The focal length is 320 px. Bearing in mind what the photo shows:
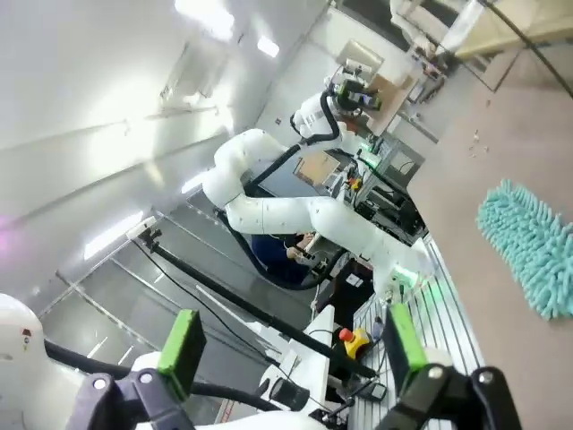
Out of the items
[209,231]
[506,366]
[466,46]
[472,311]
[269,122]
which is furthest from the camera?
[269,122]

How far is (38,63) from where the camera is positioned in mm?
1295

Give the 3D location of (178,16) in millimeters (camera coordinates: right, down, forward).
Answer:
(-924, -1738, 2267)

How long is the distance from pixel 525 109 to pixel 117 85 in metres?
2.57

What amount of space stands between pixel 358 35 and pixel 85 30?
574.3 cm

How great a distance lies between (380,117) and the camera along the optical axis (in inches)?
95.88

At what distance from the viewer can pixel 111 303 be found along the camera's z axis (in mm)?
2855

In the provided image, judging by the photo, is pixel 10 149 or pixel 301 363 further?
pixel 10 149

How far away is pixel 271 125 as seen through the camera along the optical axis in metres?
6.74

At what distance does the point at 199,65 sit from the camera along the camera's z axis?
10.293ft

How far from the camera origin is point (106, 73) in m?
1.93

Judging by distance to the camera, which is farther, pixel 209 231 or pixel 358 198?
pixel 209 231

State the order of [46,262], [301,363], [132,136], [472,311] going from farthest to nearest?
1. [132,136]
2. [46,262]
3. [301,363]
4. [472,311]

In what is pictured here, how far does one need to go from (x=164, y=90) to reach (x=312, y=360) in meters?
2.81

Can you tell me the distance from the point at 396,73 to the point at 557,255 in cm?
666.9

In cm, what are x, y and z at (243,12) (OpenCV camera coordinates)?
(-51.6, -243.4, 323.1)

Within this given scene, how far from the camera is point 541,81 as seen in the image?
524 mm

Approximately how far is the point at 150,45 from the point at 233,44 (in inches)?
64.05

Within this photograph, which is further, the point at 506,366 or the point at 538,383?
the point at 506,366

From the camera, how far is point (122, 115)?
2.43m

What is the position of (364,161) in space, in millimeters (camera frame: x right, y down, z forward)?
(579, -439, 2337)

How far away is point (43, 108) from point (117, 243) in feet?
6.78

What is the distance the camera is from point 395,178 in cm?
259.9
